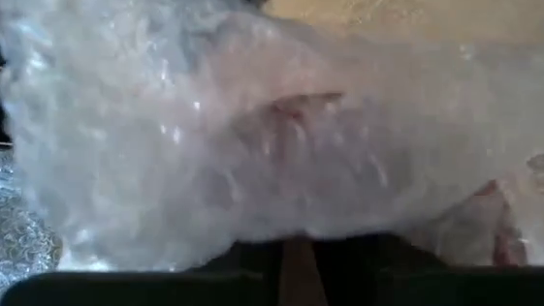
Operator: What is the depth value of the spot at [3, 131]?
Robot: 16.6 centimeters
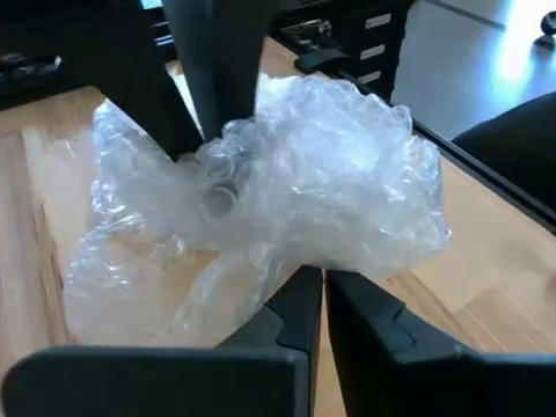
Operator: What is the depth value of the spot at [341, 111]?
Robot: 12.0 centimeters
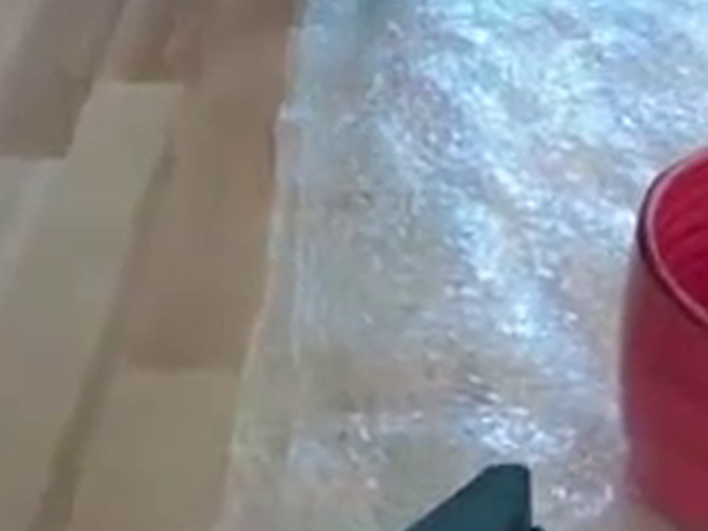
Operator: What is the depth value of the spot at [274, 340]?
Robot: 39.4 centimeters
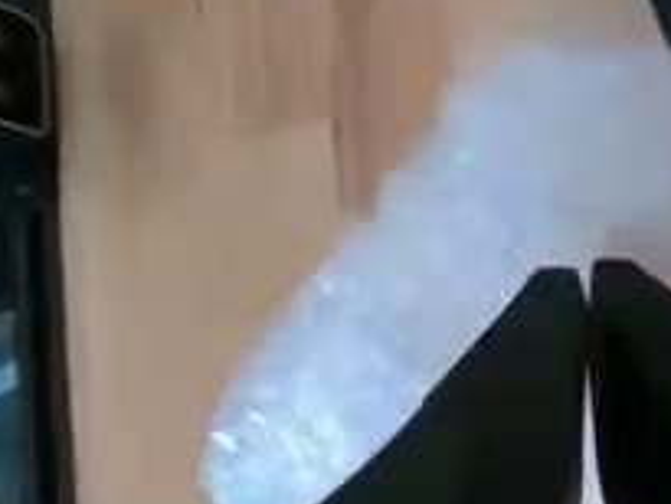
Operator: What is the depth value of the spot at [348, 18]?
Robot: 33.4 centimeters
